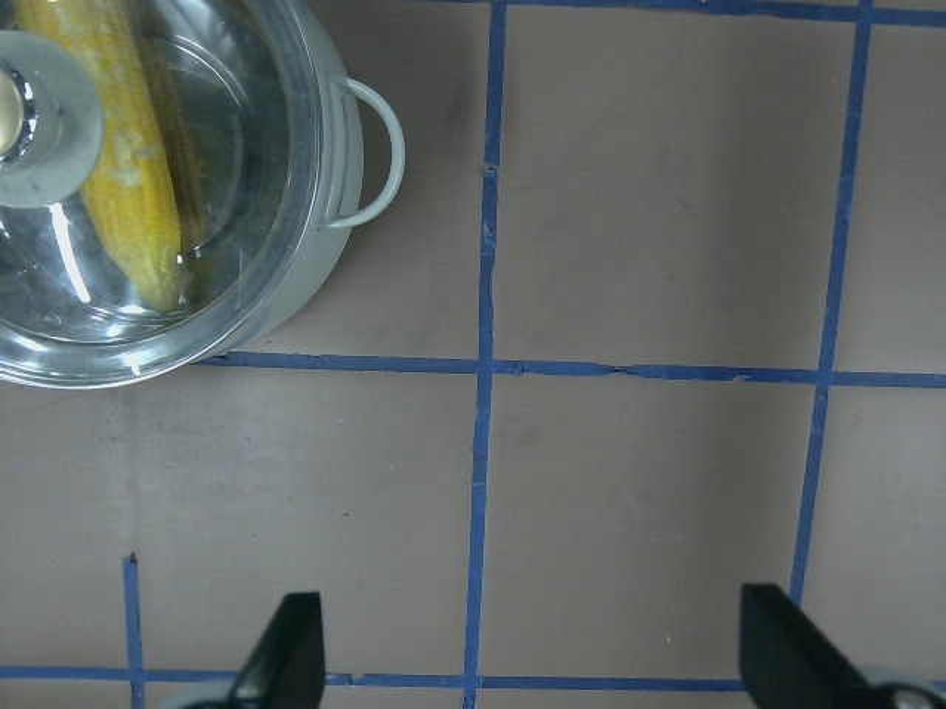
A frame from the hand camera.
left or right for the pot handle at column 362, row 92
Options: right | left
left
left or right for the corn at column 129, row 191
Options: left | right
left
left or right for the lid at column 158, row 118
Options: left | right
left
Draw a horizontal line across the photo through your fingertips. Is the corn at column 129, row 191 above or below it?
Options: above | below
above
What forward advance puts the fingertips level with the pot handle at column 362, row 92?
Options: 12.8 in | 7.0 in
7.0 in
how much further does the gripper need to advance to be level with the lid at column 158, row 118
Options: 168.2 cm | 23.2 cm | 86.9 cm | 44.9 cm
23.2 cm
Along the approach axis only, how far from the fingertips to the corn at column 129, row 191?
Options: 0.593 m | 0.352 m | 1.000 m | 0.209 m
0.209 m
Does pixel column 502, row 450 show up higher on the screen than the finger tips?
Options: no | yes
yes
